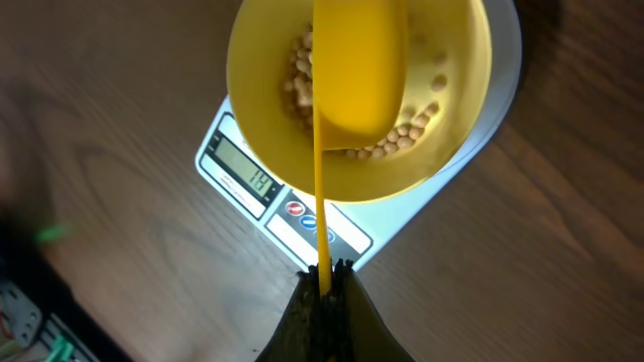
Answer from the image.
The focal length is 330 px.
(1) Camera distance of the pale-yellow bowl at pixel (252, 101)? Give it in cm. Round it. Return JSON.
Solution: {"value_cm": 17}
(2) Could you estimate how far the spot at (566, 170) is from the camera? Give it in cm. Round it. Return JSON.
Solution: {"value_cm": 20}
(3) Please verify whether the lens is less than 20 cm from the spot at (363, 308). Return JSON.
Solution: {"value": true}
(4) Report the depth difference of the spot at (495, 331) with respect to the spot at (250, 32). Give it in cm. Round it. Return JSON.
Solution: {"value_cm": 7}
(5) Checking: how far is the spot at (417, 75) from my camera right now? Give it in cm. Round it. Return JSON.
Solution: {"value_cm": 17}
